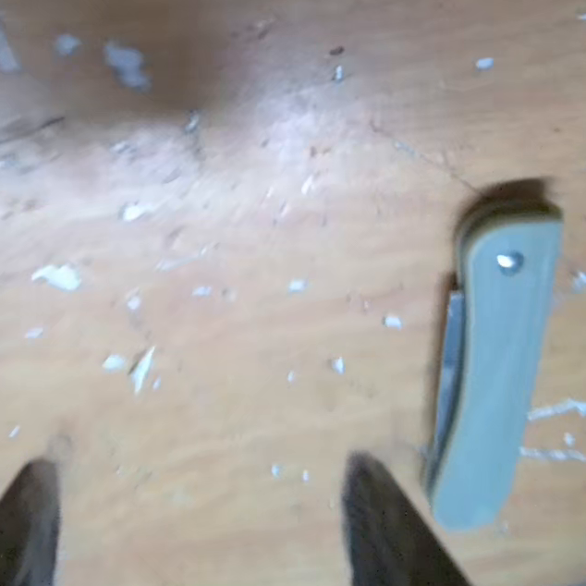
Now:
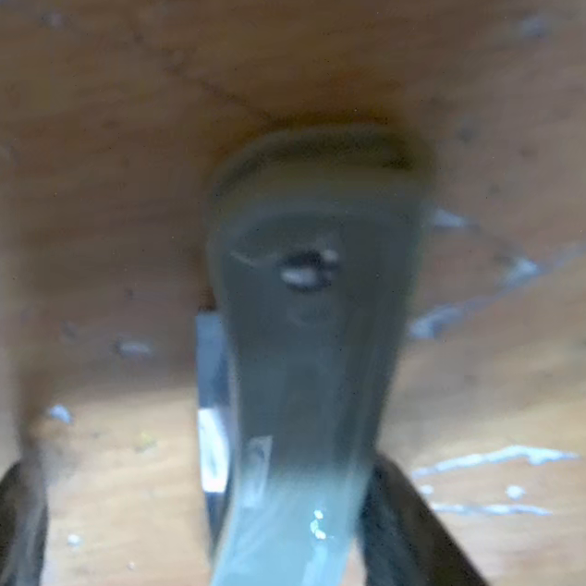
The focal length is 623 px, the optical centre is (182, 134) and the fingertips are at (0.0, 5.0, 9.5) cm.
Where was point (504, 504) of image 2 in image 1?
[562, 450]
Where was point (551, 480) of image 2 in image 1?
out of view
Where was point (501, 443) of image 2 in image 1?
[564, 397]
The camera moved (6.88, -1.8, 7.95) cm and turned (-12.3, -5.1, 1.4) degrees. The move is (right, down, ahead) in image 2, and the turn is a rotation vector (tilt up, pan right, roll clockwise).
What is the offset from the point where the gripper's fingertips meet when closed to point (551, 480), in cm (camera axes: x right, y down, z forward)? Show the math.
Match in image 1: out of view, so can't triangulate
Depth by eye ≈ 10.2 cm
Right of the camera ≈ 6.0 cm
Down from the camera ≈ 5.3 cm
Offset = (right, down, depth) - fingertips = (6.0, 5.3, 10.2) - (0.0, 5.0, 9.5) = (6.0, 0.3, 0.7) cm
Between the fingers? no
